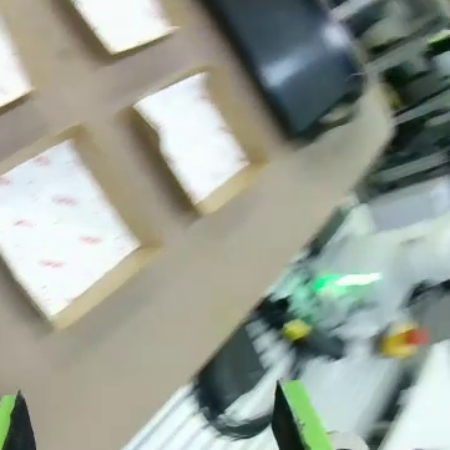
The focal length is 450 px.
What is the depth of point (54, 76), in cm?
43.2
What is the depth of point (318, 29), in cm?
71.3
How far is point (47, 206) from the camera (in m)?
0.410
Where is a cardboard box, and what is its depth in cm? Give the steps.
Position in the image: (225, 170)
Opposite edges: (167, 81), (243, 189)
Size in the image = √((243 − 167)² + (189 − 81)²) = 132 px
Actual size ≈ 15.5 cm
Depth = focal length × actual size / size in the image = 450 × 15.5 / 132 = 52.8 cm
